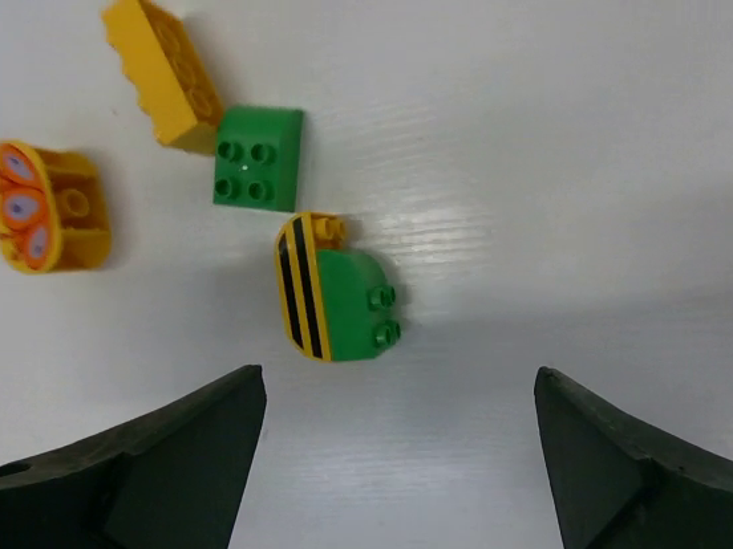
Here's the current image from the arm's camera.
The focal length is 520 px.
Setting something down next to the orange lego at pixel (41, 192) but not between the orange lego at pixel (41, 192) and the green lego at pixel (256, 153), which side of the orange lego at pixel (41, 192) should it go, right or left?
left

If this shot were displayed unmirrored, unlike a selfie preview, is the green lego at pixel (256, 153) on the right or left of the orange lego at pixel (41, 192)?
right

